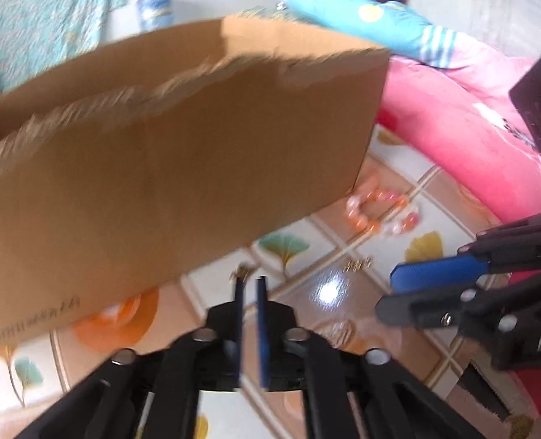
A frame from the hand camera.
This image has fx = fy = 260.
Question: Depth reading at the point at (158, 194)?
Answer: Relative to the camera, the point at (158, 194) sits at a depth of 9.5 centimeters.

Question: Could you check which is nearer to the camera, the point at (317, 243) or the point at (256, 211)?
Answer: Between the point at (317, 243) and the point at (256, 211), the one more in the foreground is the point at (256, 211).

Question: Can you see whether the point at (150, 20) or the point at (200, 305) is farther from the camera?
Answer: Looking at the point at (150, 20) and the point at (200, 305), the one further back is the point at (150, 20).

